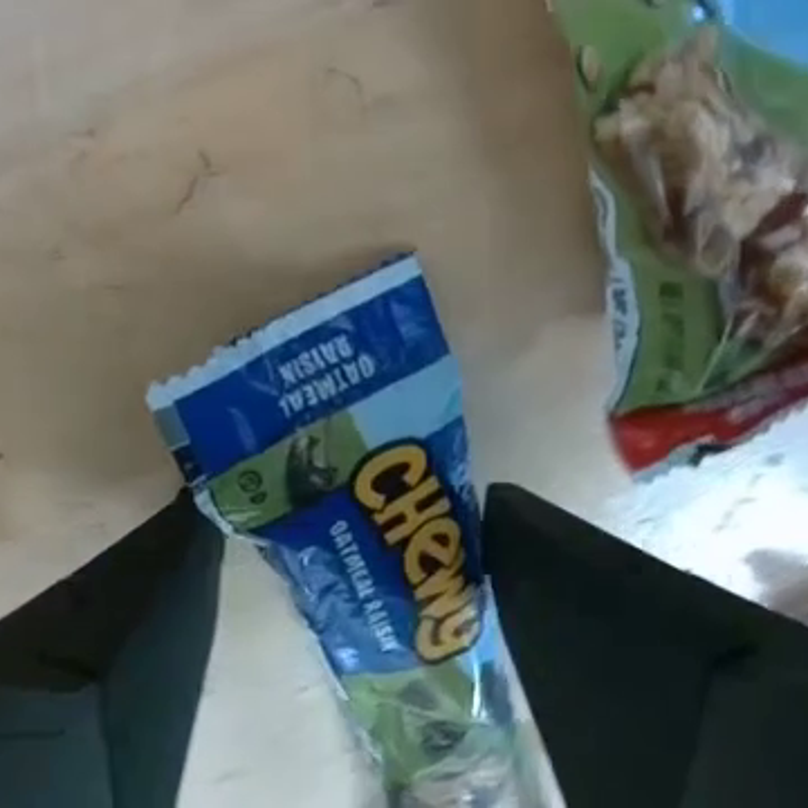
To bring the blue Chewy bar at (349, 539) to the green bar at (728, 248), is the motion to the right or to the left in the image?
right
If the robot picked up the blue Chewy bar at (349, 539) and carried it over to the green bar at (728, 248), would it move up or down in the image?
up
